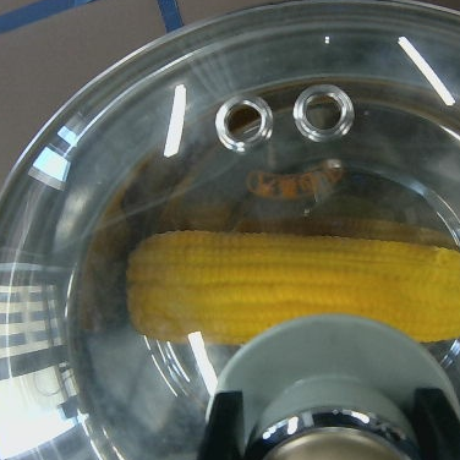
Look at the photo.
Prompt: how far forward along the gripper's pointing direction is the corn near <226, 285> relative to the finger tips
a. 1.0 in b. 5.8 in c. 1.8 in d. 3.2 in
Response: d. 3.2 in

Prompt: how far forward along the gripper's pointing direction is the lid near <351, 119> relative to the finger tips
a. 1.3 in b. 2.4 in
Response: b. 2.4 in

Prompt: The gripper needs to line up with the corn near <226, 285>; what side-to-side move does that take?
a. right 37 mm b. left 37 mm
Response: b. left 37 mm

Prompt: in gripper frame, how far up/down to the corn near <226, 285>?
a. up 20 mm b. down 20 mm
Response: a. up 20 mm

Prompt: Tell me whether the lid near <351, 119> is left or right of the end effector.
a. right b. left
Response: a. right

